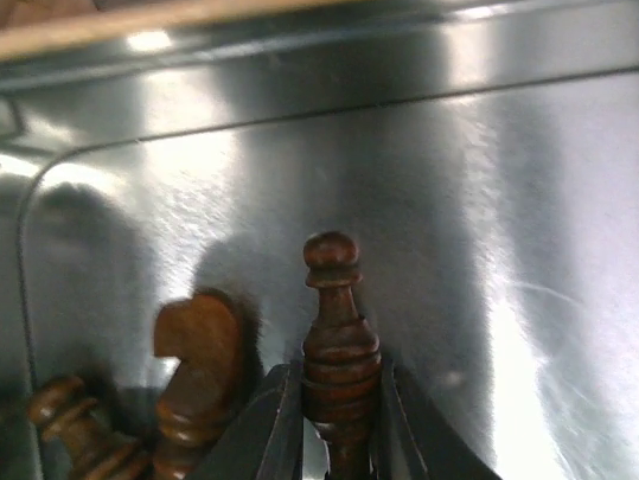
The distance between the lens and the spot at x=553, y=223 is 3.9 inches.
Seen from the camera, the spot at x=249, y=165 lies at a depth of 4.1 inches.
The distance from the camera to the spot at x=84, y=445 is 4.1 inches.
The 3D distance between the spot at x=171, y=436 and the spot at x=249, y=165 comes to 2.3 inches.
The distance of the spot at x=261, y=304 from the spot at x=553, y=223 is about 2.6 inches.
